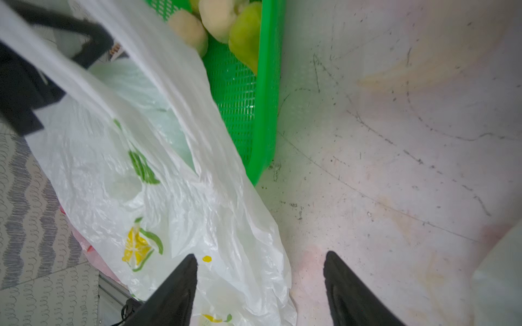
Determine the lateral and vertical displacement of the end effector required to align it with the basket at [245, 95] in the gripper's own frame. -> left 2.3 centimetres / up 4.2 centimetres
